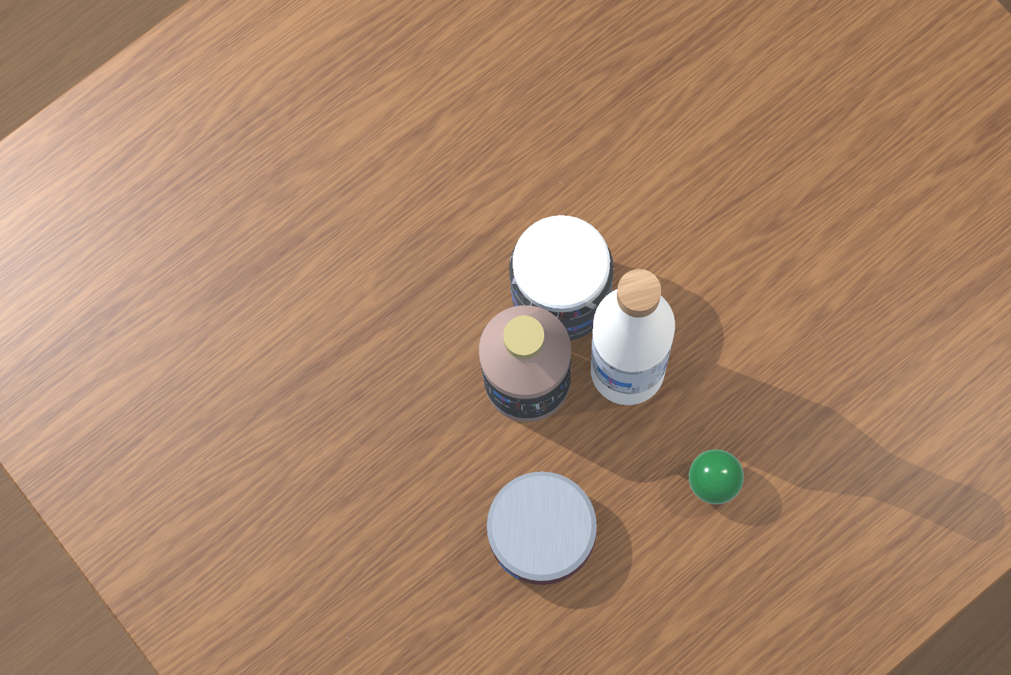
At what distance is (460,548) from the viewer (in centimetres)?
145.0

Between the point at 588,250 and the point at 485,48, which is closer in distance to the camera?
the point at 588,250

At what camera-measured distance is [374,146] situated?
5.042 ft

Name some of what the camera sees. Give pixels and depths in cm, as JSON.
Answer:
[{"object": "bottle", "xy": [632, 340], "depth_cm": 131.6}]

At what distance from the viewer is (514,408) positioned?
1429mm

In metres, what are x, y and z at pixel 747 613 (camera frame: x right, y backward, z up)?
(0.188, -1.431, -0.215)

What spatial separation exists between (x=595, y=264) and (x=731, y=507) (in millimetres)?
224

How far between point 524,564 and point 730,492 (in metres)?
0.169

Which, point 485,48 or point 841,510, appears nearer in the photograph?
point 841,510

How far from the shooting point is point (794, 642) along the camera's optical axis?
1.424 meters

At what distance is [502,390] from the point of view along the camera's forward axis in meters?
1.385

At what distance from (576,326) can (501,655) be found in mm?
263

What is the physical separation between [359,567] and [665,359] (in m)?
0.296

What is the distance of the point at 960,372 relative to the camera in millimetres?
1474

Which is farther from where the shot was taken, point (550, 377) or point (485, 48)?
point (485, 48)

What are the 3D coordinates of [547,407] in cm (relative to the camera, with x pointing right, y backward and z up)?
(3.3, -144.0, -5.5)

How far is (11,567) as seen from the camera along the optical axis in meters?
2.096

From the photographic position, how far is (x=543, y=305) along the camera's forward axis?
1.400 metres
